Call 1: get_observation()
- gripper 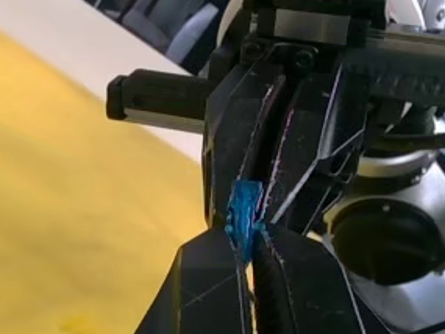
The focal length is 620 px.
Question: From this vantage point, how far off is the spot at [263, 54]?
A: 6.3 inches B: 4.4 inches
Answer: A

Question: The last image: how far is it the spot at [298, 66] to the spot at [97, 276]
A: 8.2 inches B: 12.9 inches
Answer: A

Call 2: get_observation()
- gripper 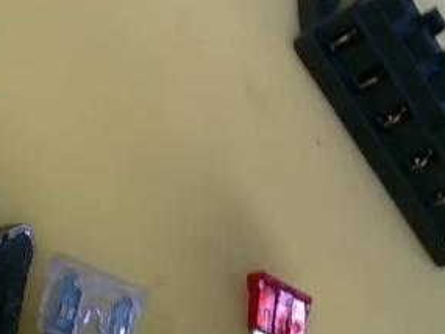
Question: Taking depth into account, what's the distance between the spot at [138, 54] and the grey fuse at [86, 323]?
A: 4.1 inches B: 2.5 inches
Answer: B

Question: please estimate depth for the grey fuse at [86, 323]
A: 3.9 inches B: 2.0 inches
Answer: A

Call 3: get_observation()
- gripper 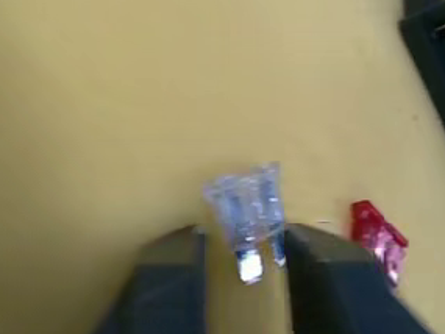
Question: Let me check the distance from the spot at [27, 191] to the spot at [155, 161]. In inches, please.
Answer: 1.0 inches

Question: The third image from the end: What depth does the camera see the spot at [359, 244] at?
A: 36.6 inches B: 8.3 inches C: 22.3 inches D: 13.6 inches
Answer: D

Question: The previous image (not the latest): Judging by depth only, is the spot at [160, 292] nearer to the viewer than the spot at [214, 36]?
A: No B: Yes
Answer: B

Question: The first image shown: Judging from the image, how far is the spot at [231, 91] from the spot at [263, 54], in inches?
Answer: 0.8 inches

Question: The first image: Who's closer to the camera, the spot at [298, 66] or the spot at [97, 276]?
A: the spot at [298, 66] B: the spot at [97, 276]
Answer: A

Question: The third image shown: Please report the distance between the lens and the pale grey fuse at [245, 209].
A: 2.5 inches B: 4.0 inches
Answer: B

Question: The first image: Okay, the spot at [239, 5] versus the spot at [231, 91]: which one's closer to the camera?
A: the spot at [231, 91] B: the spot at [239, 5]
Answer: A

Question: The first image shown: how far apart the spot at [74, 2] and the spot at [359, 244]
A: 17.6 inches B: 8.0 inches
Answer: A

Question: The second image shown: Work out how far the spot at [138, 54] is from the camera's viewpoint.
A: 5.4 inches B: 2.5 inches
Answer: A

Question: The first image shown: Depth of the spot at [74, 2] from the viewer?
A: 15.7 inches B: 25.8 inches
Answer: B

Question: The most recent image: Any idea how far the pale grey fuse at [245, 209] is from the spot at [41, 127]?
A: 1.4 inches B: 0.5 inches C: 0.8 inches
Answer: A

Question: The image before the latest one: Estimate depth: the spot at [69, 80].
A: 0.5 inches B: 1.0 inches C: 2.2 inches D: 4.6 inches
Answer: D

